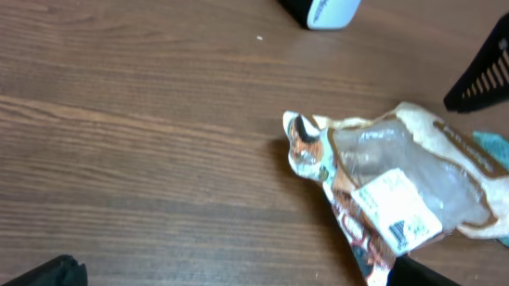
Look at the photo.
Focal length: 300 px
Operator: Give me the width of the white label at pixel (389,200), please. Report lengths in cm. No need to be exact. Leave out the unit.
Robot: 5
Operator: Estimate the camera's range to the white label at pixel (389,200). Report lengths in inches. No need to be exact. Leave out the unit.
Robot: 8
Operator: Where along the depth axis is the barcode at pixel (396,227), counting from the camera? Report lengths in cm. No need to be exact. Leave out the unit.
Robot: 19
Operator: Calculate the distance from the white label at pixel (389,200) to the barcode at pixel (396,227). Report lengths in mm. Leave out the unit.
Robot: 20
